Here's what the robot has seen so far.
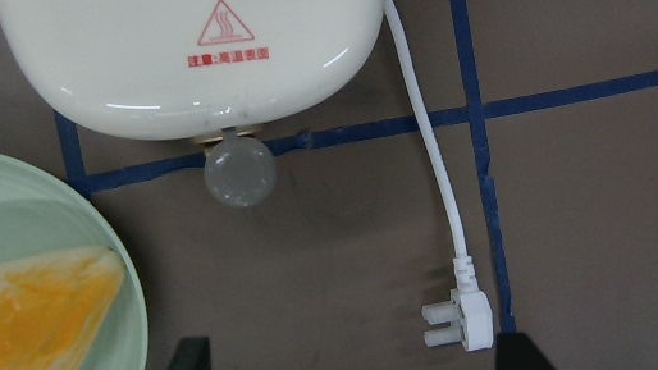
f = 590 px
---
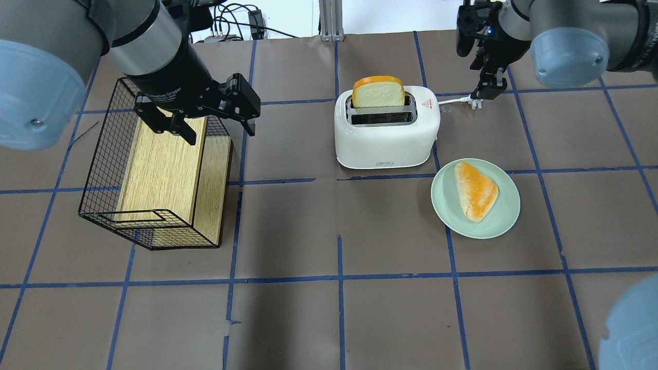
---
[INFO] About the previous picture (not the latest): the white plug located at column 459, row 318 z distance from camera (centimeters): 35
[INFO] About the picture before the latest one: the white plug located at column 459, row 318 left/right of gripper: right
